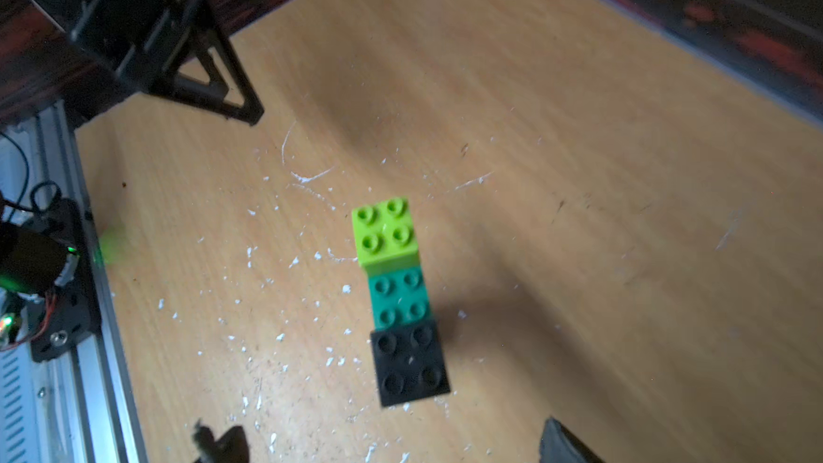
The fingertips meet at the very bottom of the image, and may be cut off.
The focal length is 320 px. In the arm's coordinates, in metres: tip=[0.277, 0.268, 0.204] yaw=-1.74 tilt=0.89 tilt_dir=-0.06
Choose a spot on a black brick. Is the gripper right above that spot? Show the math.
Black brick: at (411, 364)
Where the gripper would land: (417, 420)
Gap right in the image ≈ 0.005 m
Gap up in the image ≈ 0.025 m
Image right, in the arm's axes = (cos(yaw), sin(yaw)) = (cos(-1.74), sin(-1.74)) = (-0.168, -0.986)
Image up, in the arm's axes = (-sin(yaw), cos(yaw)) = (0.986, -0.168)
Move = gap right · image right + gap up · image up = 0.005 · (-0.168, -0.986) + 0.025 · (0.986, -0.168) = (0.024, -0.009) m
Goal = tip + move = (0.277, 0.268) + (0.024, -0.009) = (0.301, 0.259) m
Distance to move = √(0.024² + (-0.009)²) = 0.026 m
Lined up (within 0.02 m)? 0.026 ≥ 0.02, so no
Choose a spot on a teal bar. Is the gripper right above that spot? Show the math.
Teal bar: at (400, 296)
Where the gripper would land: (417, 420)
Gap right in the image ≈ -0.001 m
Gap up in the image ≈ 0.060 m
Image right, in the arm's axes = (cos(yaw), sin(yaw)) = (cos(-1.74), sin(-1.74)) = (-0.168, -0.986)
Image up, in the arm's axes = (-sin(yaw), cos(yaw)) = (0.986, -0.168)
Move = gap right · image right + gap up · image up = -0.001 · (-0.168, -0.986) + 0.060 · (0.986, -0.168) = (0.059, -0.009) m
Goal = tip + move = (0.277, 0.268) + (0.059, -0.009) = (0.336, 0.259) m
Distance to move = √(0.059² + (-0.009)²) = 0.060 m
Lined up (within 0.02 m)? 0.060 ≥ 0.02, so no
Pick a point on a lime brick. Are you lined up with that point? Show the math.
Lime brick: at (386, 235)
Where the gripper would land: (417, 420)
Gap right in the image ≈ -0.007 m
Gap up in the image ≈ 0.087 m
Image right, in the arm's axes = (cos(yaw), sin(yaw)) = (cos(-1.74), sin(-1.74)) = (-0.168, -0.986)
Image up, in the arm's axes = (-sin(yaw), cos(yaw)) = (0.986, -0.168)
Move = gap right · image right + gap up · image up = -0.007 · (-0.168, -0.986) + 0.087 · (0.986, -0.168) = (0.087, -0.008) m
Goal = tip + move = (0.277, 0.268) + (0.087, -0.008) = (0.364, 0.260) m
Distance to move = √(0.087² + (-0.008)²) = 0.087 m
Lined up (within 0.02 m)? 0.087 ≥ 0.02, so no
